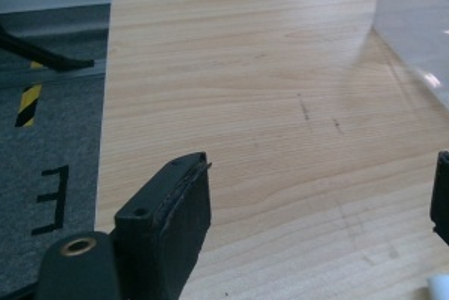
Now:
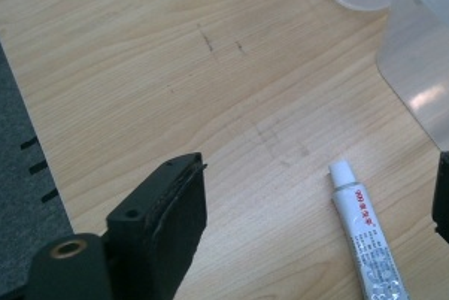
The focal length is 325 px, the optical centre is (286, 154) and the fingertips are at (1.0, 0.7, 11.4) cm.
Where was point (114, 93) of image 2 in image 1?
[196, 130]
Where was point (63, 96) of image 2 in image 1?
[144, 118]
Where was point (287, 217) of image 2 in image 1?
out of view
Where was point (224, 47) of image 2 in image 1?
[321, 120]
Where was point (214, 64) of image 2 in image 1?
[306, 133]
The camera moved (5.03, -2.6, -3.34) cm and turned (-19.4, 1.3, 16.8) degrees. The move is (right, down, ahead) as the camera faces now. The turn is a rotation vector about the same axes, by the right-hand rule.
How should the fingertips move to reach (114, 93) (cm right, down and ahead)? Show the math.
Same point in image 1: (196, 130)
Lens distortion: small
Corrected for the turn = (196, 130) rotated by (19.4, -1.3, -16.8) degrees = (161, 45)
Disparity in y = 45 − 93 = -48 px
Pixels from centre = 45 − 154 = -109 px
Depth = (focal length × move down − pixels from centre × move ahead) ÷ disparity = (325 × (-2.6) − (-109) × (-3.34)) ÷ (-48) = (-845 − 364.06) ÷ (-48) = -1209.06 ÷ (-48) = 25.2 cm
Right of the camera ≈ -13.5 cm
Down from the camera ≈ -4.8 cm
Offset = (right, down, depth) − fingertips = (-13.5, -4.8, 25.2) − (1.0, 0.7, 11.4) = (-14.5, -5.5, 13.8) cm
Between the fingers? no
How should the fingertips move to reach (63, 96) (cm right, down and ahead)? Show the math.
Same point in image 1: (144, 118)
Lens distortion: small
Corrected for the turn = (144, 118) rotated by (19.4, -1.3, -16.8) degrees = (102, 48)
Disparity in y = 48 − 96 = -48 px
Pixels from centre = 48 − 154 = -106 px
Depth = (focal length × move down − pixels from centre × move ahead) ÷ disparity = (325 × (-2.6) − (-106) × (-3.34)) ÷ (-48) = (-845 − 354.04) ÷ (-48) = -1199.04 ÷ (-48) = 25.0 cm
Right of the camera ≈ -17.4 cm
Down from the camera ≈ -4.5 cm
Offset = (right, down, depth) − fingertips = (-17.4, -4.5, 25.0) − (1.0, 0.7, 11.4) = (-18.4, -5.2, 13.6) cm
Between the fingers? no
